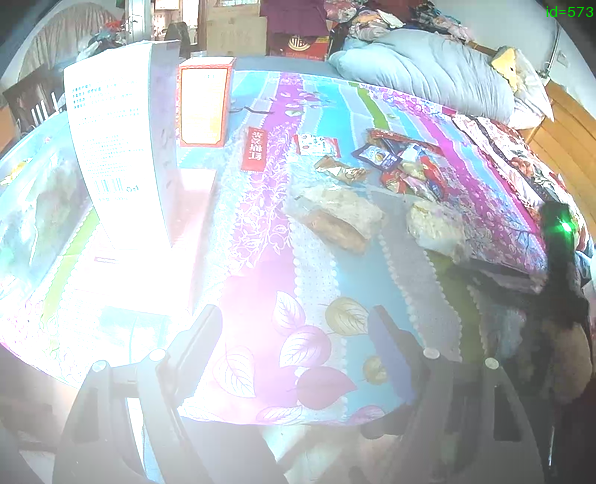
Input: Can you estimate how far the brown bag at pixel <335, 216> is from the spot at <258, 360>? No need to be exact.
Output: The distance is about 6in.
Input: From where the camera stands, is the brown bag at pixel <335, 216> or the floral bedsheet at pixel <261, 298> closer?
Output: The floral bedsheet is closer.
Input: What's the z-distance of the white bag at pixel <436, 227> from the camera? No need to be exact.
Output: 9in or so.
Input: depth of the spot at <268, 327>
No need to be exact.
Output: Roughly 7in.
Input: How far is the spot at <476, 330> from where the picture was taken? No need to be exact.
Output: I'd estimate 7in.
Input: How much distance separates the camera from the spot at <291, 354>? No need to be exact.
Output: Depth: 7in.
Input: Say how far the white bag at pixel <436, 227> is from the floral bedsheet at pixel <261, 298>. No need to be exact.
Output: Close to 9in.
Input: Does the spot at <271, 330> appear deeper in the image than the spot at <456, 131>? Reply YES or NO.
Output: NO.
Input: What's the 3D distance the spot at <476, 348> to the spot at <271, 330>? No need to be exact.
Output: The distance is about 9in.
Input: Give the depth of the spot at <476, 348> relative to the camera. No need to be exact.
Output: It's roughly 7in from the lens.
